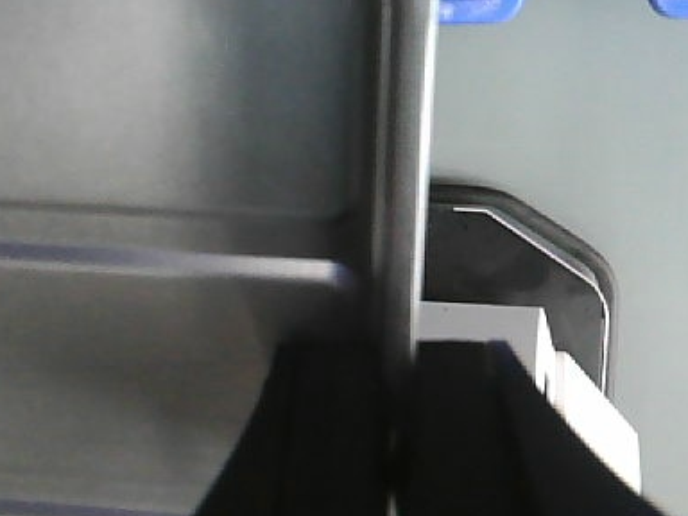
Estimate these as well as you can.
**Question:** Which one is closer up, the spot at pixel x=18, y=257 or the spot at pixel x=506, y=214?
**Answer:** The spot at pixel x=18, y=257

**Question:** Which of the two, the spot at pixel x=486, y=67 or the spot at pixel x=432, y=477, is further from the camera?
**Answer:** The spot at pixel x=486, y=67

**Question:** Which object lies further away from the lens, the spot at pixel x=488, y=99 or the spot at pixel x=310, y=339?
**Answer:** The spot at pixel x=488, y=99

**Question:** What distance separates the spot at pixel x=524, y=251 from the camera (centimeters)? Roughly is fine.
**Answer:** 102 centimeters

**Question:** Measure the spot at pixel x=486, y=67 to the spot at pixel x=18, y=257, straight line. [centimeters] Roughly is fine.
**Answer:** 93 centimeters

